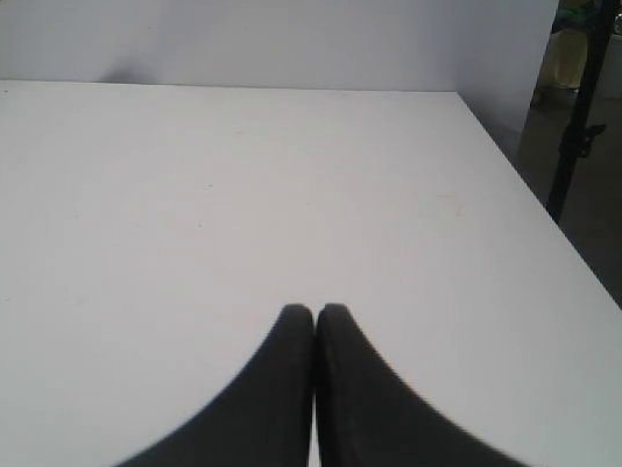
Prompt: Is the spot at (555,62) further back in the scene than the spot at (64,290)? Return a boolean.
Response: True

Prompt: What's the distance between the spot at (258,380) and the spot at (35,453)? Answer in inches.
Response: ~9.9 inches

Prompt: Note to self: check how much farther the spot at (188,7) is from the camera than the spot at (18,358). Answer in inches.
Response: My estimate is 11.7 inches.

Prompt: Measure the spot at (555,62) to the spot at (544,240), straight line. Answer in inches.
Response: About 95.5 inches, straight-line.

